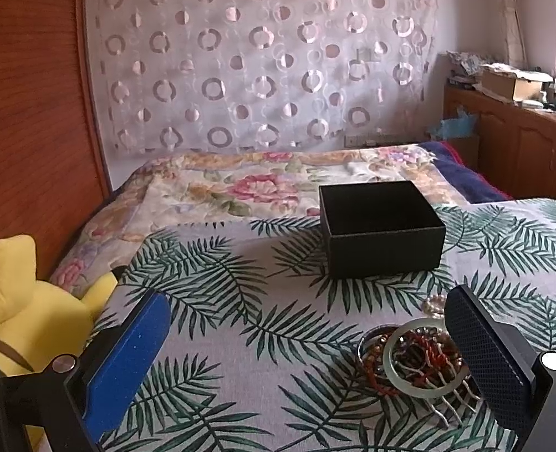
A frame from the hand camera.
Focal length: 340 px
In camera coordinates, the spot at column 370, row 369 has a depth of 0.25 metres.
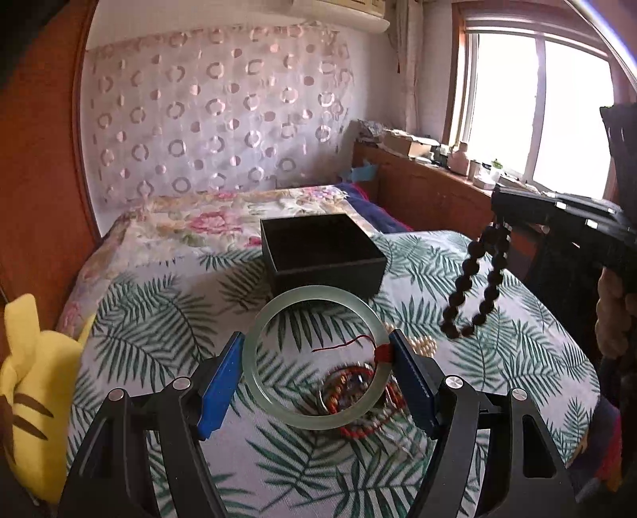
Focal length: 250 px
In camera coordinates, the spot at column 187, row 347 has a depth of 0.22 metres.
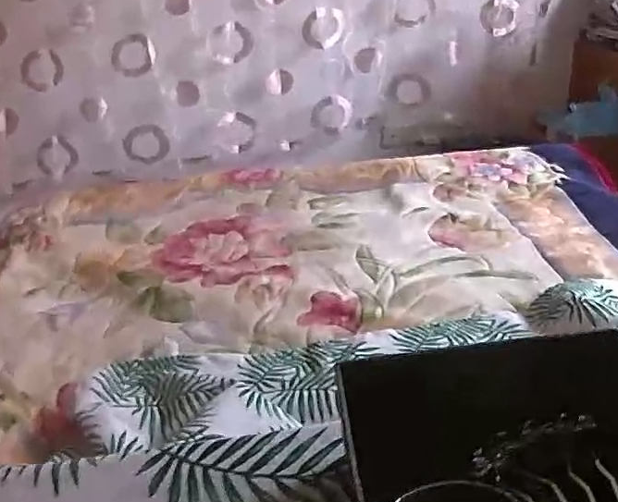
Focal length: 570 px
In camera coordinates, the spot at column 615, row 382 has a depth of 0.22 metres.
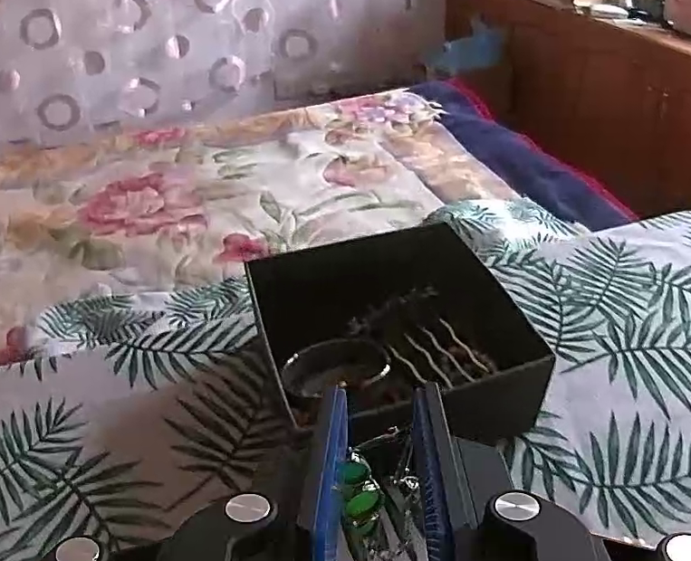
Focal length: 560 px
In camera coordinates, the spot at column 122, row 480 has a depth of 0.26 metres.
